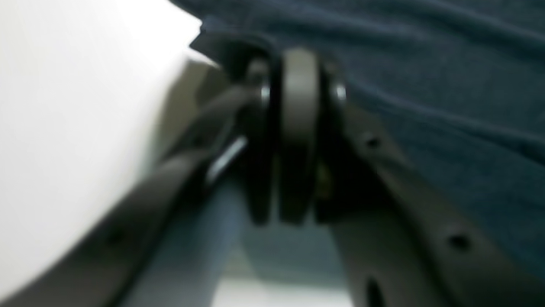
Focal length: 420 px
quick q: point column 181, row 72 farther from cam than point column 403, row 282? yep
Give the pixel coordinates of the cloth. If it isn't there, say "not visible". column 516, row 21
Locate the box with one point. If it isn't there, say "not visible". not visible
